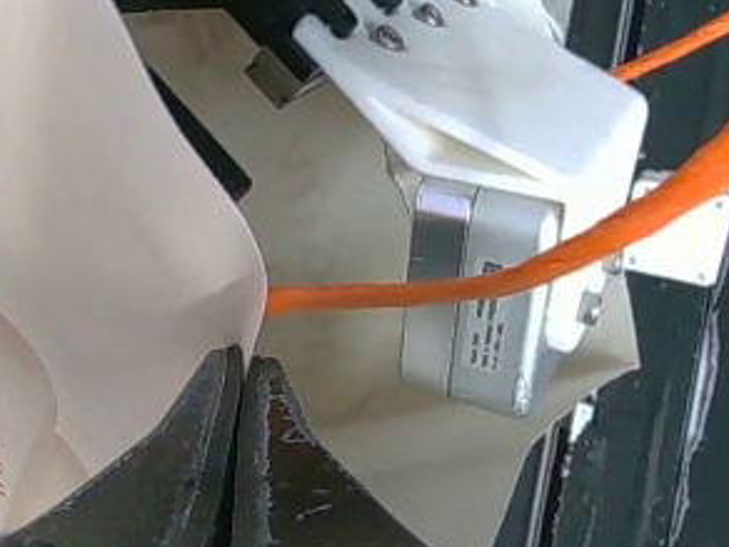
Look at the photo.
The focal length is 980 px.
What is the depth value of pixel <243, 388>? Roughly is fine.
0.13 m
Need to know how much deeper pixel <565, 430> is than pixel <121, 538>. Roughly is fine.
0.39 m
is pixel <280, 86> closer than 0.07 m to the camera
No
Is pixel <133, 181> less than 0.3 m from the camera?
Yes
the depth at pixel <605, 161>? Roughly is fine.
0.16 m
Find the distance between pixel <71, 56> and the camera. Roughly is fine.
0.13 m
